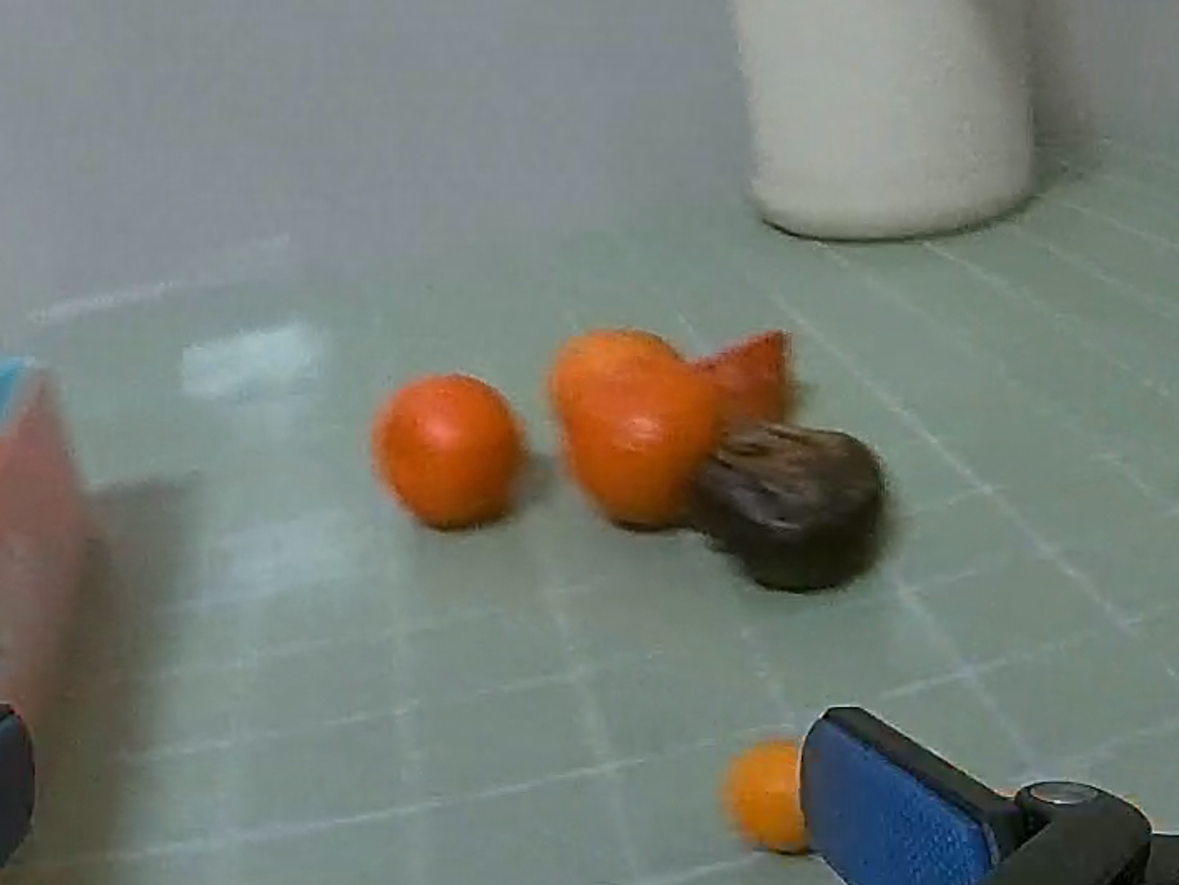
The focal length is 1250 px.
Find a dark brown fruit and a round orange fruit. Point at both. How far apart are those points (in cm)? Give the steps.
Dark brown fruit: at (799, 508), depth ≈ 25.7 cm
Round orange fruit: at (449, 449), depth ≈ 31.6 cm
Offset across the image ≈ 7.4 cm
Depth offset = 31.6 - 25.7 = 5.9 cm
Distance = √(offset across the image² + depth offset²) = √(7.4² + 5.9²) = 9.5 cm
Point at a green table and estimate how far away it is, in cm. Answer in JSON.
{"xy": [1173, 538], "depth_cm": 24.4}
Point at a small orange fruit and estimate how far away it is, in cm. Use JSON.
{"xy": [765, 796], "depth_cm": 18.8}
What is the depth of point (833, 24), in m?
0.44
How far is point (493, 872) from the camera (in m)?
0.21
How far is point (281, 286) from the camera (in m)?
0.60
